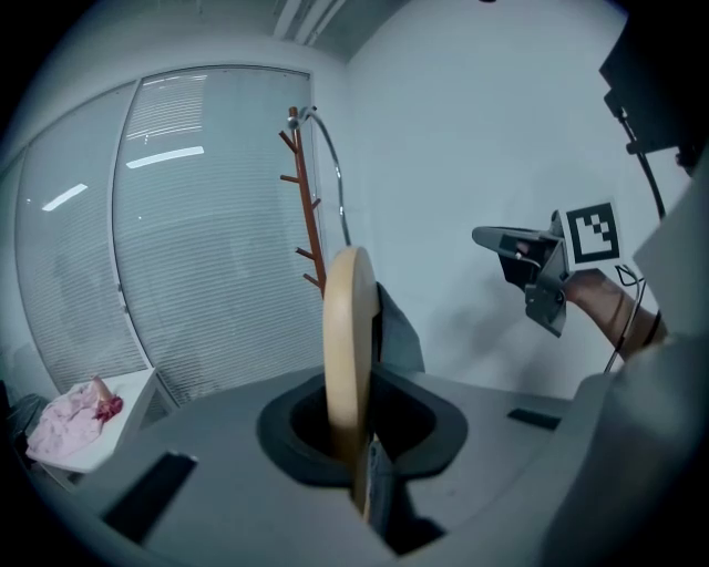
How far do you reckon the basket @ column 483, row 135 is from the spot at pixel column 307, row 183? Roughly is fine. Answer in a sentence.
I don't see the basket anywhere in the frame.
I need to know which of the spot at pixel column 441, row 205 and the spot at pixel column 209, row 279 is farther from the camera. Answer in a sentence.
The spot at pixel column 441, row 205, it's more distant.
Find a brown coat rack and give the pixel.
column 310, row 210
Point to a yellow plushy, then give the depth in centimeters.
I'd need a view that shows the yellow plushy, and this one doesn't.
